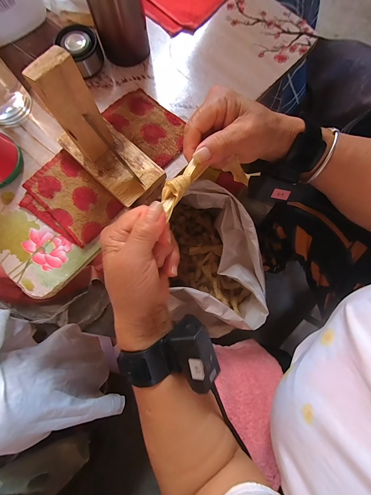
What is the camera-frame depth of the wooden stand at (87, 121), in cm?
27.1
